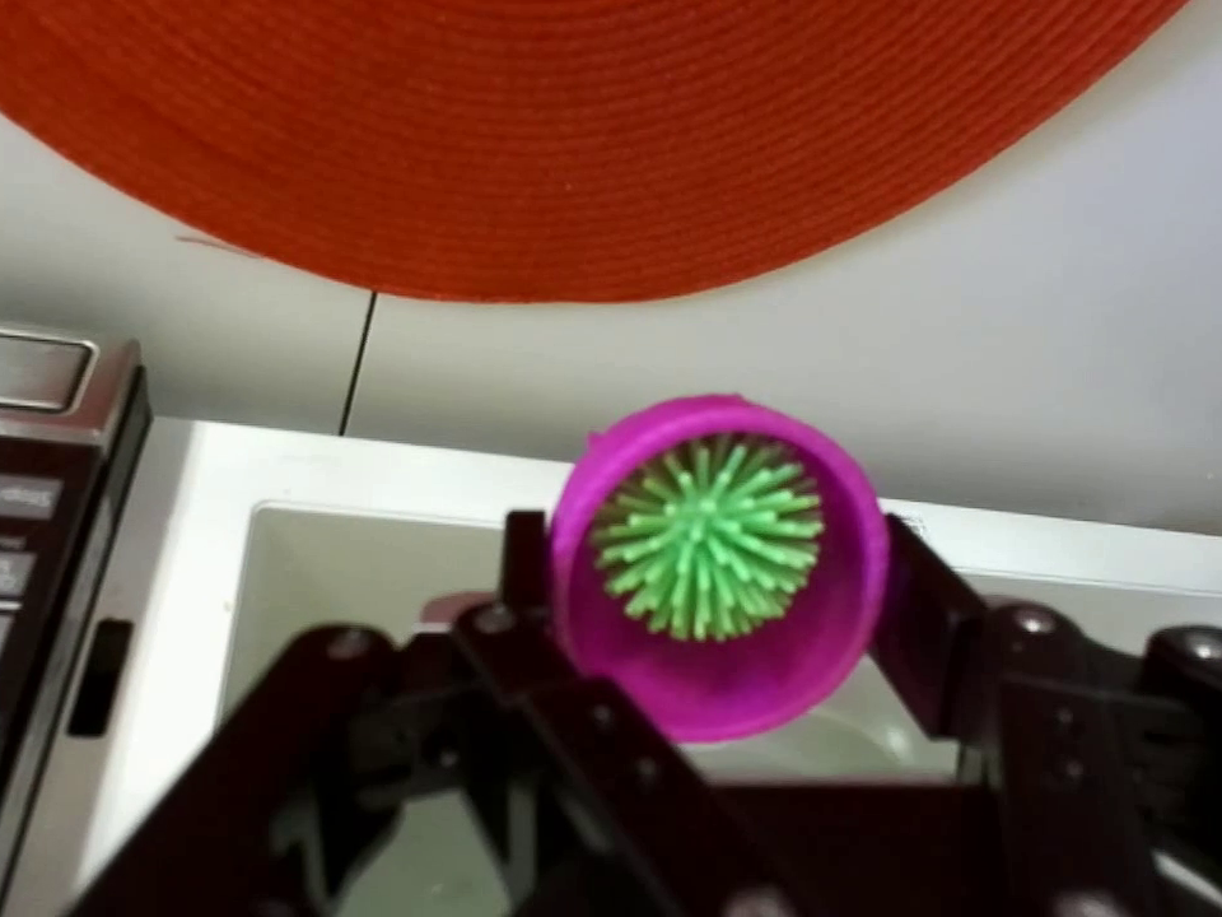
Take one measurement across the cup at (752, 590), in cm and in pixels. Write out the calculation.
Real size ≈ 5.8 cm
Opposite edges: (580, 458), (854, 669)
Apparent size = sqrt((854 - 580)^2 + (669 - 458)^2) = 346 px
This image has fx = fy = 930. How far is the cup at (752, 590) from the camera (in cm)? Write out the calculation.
Distance from the camera = focal length * real size / apparent size = 930 * 5.8 / 346 = 15.6 cm
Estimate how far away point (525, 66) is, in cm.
24.6
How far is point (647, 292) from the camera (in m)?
0.302
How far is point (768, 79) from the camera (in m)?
0.252
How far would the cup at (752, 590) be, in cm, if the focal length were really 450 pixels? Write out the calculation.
Distance from the camera = focal length * real size / apparent size = 450 * 5.8 / 346 = 7.5 cm
